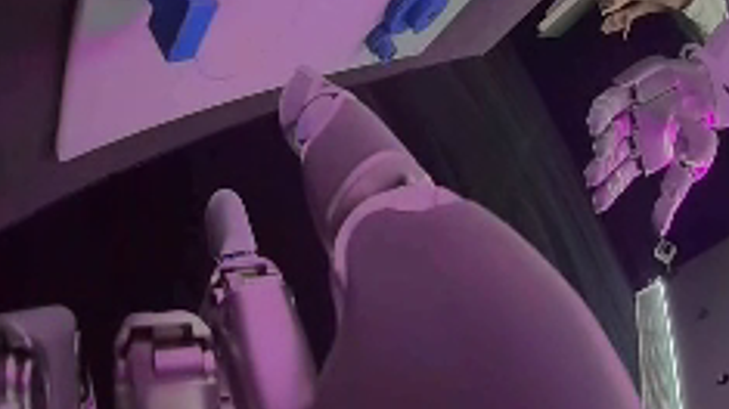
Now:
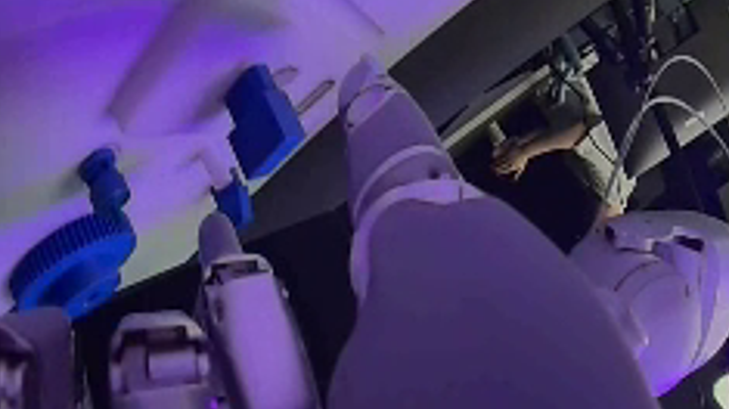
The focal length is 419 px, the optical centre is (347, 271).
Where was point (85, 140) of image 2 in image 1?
out of view
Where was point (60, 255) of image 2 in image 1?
out of view
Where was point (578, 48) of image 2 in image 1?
out of view
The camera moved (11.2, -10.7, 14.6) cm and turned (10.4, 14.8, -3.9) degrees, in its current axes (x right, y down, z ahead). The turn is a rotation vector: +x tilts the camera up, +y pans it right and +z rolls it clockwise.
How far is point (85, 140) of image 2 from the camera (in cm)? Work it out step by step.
Match in image 1: out of view, so can't triangulate
Depth ≈ 11.6 cm
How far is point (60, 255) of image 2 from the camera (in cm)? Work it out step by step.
Match in image 1: out of view, so can't triangulate
Depth ≈ 14.6 cm
